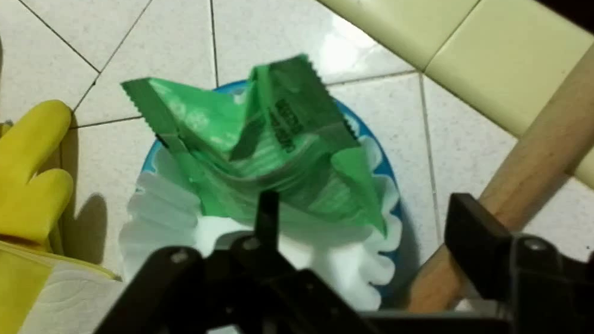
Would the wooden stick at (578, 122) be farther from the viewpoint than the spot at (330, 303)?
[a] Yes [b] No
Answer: a
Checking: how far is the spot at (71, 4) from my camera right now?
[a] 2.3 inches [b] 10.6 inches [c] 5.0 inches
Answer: b
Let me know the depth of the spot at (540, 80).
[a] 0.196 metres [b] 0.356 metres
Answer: a
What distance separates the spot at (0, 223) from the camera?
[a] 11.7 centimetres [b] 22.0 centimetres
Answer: b
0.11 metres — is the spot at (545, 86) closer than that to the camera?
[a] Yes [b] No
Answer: b
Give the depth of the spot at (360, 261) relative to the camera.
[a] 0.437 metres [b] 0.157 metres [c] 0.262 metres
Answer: b
